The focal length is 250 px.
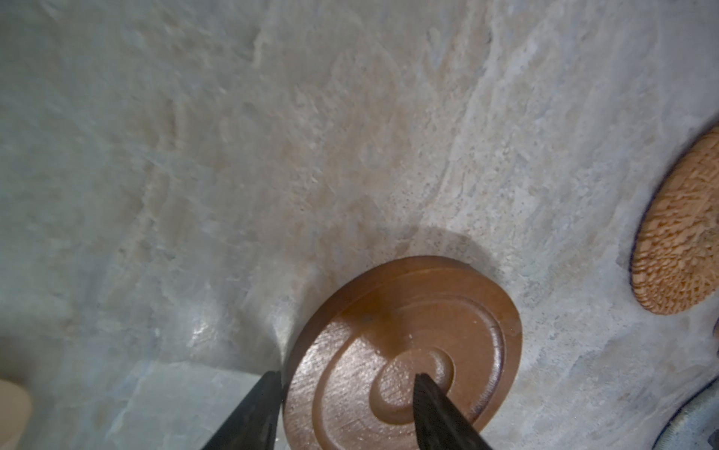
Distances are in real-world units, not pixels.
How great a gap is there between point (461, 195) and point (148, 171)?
0.339ft

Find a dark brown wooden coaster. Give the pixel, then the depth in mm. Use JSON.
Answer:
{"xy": [408, 335], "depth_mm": 99}

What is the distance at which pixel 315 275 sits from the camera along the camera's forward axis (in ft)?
0.304

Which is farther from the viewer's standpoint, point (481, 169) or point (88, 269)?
point (481, 169)

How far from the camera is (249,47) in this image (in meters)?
0.067

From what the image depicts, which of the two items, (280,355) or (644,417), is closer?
(280,355)

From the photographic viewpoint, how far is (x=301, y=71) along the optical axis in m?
0.072

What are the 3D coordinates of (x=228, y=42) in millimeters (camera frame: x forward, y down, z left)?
(66, -48, 31)

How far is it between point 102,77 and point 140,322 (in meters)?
0.066

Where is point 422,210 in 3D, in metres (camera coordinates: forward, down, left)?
(0.095, -0.010, -0.028)

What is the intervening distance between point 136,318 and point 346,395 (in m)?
0.079

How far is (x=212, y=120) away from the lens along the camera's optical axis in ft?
0.230

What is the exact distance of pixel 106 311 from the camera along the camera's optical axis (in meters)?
0.079

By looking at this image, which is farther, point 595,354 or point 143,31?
point 595,354

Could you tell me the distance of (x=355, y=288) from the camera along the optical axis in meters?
0.092

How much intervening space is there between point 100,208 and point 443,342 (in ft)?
0.409

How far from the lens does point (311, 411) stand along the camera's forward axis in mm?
97

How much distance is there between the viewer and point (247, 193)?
0.256 feet
